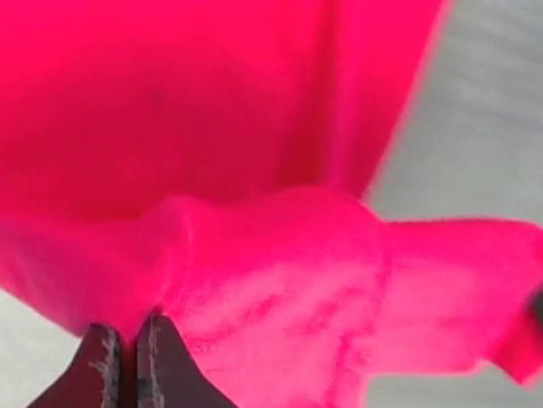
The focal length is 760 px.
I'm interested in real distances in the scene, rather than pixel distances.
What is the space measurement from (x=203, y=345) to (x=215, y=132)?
14.6 cm

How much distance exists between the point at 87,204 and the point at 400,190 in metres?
0.161

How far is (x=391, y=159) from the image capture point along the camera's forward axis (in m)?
0.373

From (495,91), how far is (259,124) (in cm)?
13.4

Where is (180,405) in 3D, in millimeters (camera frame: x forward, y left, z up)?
(94, 11, -25)

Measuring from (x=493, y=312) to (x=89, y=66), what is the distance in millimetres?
167

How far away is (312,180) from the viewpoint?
349 millimetres

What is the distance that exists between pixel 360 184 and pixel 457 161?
2.36 inches

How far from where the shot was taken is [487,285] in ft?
0.845

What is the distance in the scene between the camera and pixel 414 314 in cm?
24.4

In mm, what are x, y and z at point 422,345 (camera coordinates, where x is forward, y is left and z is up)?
(253, -48, -46)

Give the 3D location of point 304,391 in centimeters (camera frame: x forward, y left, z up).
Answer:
(22.6, -0.9, -5.5)

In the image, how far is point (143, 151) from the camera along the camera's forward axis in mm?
304

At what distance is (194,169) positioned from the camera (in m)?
0.317

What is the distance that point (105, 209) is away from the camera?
11.71 inches

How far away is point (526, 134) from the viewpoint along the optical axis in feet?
1.361

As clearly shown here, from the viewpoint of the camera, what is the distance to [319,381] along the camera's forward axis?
0.748ft

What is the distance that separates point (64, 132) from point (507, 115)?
23.0cm
